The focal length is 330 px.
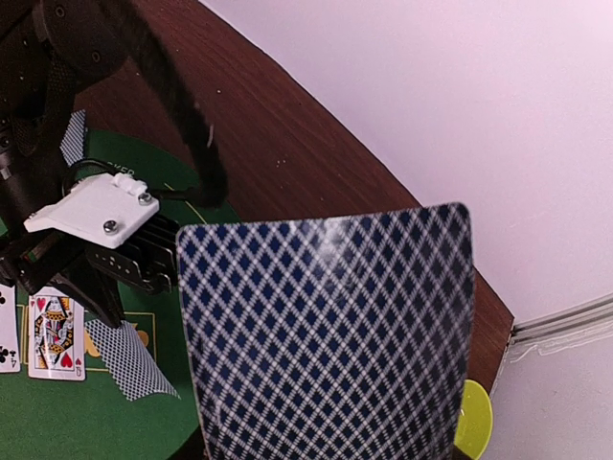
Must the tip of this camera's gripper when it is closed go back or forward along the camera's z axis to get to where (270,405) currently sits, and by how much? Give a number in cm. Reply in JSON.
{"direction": "back", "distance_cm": 3.5}

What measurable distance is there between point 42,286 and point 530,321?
669 millimetres

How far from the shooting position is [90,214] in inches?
5.17

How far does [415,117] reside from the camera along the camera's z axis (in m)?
0.430

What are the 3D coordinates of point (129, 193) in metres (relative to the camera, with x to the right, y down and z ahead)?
(-0.093, -0.017, 0.148)

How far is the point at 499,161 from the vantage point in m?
0.389

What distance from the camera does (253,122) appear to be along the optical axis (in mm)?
425

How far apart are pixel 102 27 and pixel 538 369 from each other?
26.09 inches

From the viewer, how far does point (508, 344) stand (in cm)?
48.4

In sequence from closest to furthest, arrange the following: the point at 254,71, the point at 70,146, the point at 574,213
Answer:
the point at 70,146
the point at 574,213
the point at 254,71

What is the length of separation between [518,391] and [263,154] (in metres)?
0.553

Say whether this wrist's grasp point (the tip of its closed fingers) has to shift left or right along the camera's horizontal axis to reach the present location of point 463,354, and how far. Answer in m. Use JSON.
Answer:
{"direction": "right", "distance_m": 0.030}

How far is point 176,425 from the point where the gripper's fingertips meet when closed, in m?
0.229

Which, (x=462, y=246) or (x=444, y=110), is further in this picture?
(x=444, y=110)

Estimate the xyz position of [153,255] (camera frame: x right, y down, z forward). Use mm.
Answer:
(-70, 13, 133)

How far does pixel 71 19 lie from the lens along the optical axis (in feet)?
0.284

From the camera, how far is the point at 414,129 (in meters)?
0.443

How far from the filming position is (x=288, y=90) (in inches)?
19.00

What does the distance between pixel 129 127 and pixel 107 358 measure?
0.866 ft

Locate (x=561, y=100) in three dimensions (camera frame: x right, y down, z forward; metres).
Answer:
(0.303, -0.153, 0.291)

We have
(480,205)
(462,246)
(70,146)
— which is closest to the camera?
(462,246)

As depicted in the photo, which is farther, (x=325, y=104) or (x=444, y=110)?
(x=325, y=104)

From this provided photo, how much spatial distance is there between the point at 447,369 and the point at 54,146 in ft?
0.672

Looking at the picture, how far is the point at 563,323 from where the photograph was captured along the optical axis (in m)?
0.422

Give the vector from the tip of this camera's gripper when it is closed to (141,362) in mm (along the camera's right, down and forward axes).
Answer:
(-154, 67, 156)

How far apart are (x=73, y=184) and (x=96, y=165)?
17.3 cm

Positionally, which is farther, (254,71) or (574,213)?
(254,71)
